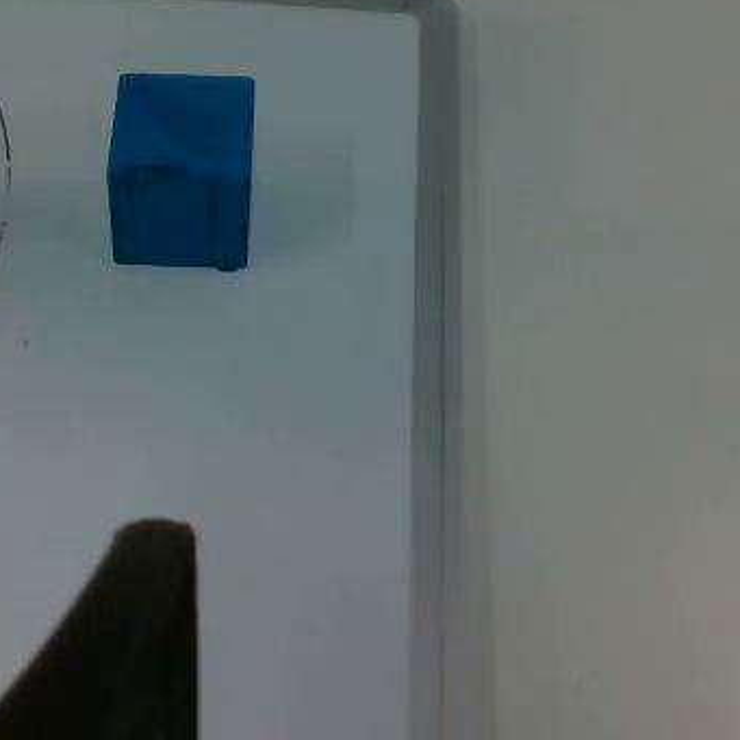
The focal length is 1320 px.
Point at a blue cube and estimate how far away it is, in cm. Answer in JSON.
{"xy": [183, 168], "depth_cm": 44.8}
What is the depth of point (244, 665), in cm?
38.6
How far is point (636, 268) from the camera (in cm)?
48.5
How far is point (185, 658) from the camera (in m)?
0.105
